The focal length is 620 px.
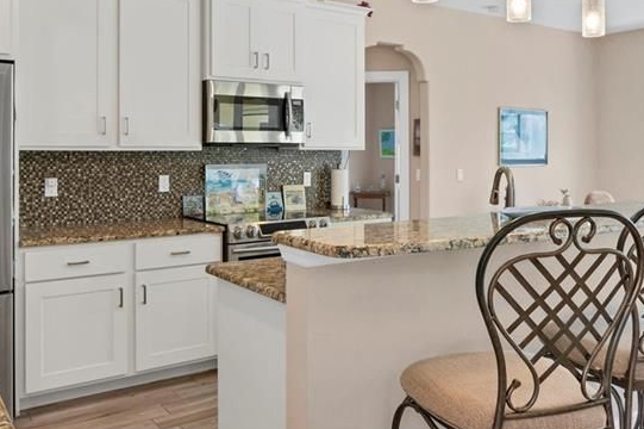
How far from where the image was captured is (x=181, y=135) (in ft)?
12.8

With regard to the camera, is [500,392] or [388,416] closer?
[500,392]

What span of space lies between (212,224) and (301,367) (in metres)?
2.04

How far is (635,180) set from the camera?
6.85m

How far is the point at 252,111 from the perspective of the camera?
411 centimetres

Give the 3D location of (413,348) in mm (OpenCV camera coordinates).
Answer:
(306, 441, 2150)

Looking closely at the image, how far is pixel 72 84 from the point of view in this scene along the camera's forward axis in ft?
11.4

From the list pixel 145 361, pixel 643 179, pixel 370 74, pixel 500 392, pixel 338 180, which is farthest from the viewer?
pixel 643 179

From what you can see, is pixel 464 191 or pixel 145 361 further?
pixel 464 191

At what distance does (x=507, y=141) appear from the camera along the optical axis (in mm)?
6285

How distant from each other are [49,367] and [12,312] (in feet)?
1.23

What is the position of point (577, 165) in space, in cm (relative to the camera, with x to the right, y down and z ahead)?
(289, -58, 704)

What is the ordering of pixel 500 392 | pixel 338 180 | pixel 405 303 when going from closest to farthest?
pixel 500 392
pixel 405 303
pixel 338 180

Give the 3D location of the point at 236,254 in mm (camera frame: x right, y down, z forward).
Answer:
(-525, 232, 3829)

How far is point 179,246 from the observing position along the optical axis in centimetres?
368

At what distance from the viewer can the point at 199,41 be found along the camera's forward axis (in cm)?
389

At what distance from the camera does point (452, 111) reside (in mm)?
5839

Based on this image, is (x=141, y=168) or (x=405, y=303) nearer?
(x=405, y=303)

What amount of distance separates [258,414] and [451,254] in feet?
2.83

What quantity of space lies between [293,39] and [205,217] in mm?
1365

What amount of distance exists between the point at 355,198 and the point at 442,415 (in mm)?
5952

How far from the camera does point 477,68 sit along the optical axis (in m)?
5.99

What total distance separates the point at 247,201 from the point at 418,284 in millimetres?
2601
